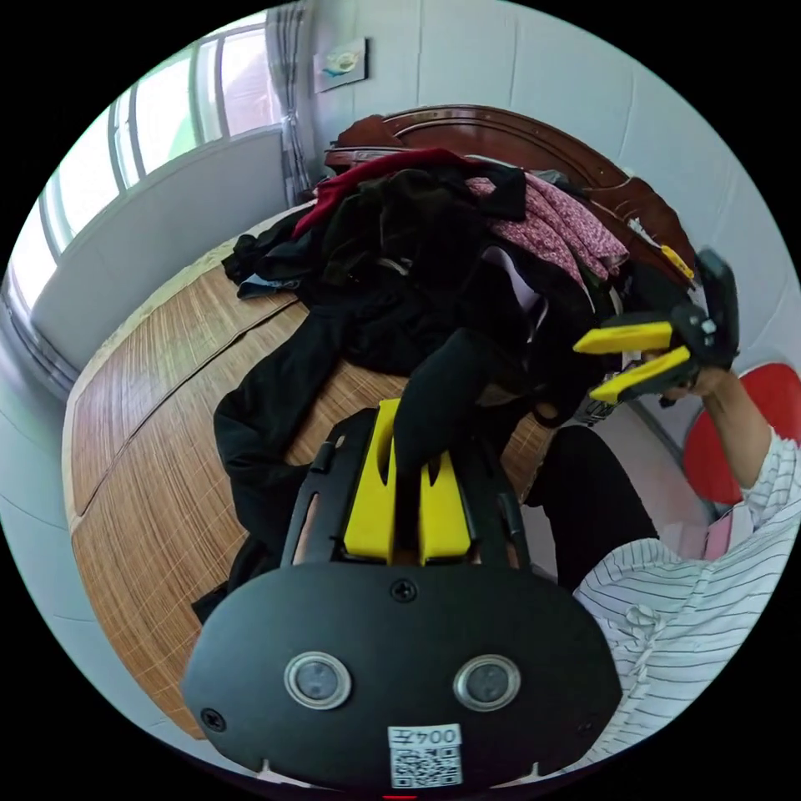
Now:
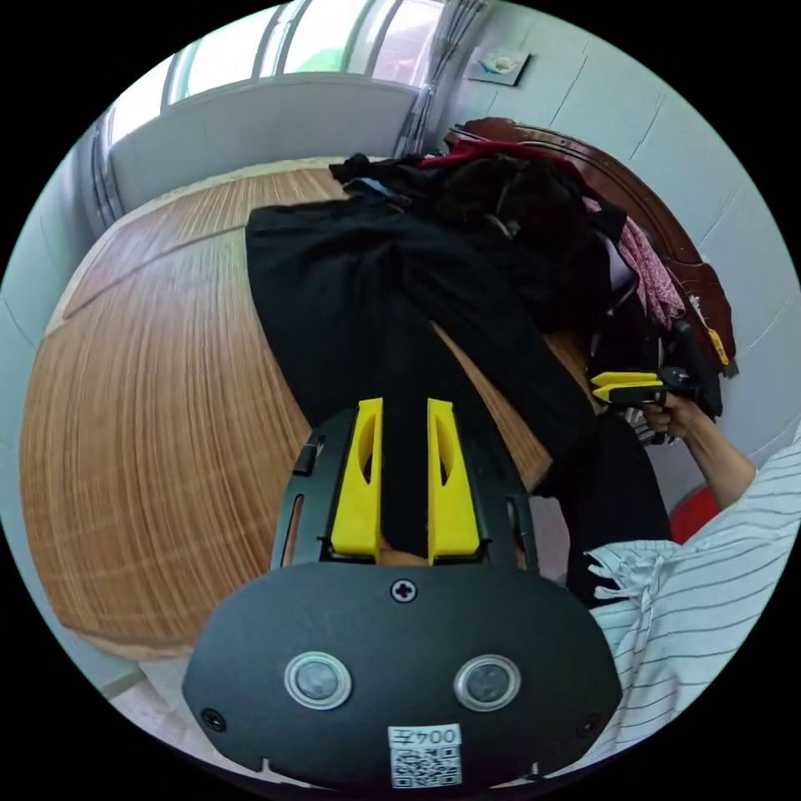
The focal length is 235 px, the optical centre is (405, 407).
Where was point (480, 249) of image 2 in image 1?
[379, 313]
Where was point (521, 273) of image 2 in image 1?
[425, 326]
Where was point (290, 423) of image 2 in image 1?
hidden
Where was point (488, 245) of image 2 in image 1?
[386, 302]
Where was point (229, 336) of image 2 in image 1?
[213, 524]
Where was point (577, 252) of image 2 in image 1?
[473, 282]
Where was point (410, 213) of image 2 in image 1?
[303, 297]
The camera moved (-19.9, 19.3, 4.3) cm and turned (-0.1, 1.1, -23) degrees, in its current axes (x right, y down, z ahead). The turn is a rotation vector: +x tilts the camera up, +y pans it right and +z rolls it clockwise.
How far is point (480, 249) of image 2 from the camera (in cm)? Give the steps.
In image 1: (379, 313)
Lens distortion: too large to triangulate
Depth by eye: about 59.4 cm
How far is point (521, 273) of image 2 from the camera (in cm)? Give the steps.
In image 1: (425, 326)
Lens distortion: too large to triangulate
Depth by eye: about 53.9 cm
